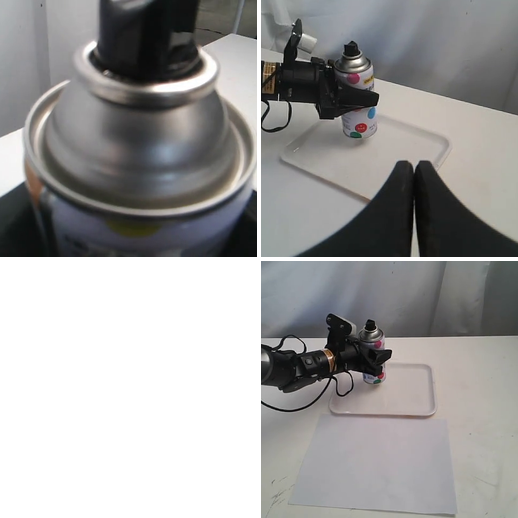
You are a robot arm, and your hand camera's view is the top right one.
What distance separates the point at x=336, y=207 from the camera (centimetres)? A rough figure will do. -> 46
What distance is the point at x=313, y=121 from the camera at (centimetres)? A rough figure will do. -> 64
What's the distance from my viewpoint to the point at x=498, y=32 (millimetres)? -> 761
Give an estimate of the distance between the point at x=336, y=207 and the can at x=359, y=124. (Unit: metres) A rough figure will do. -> 0.13
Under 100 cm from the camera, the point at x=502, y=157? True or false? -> true
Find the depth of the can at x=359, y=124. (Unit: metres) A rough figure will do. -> 0.51
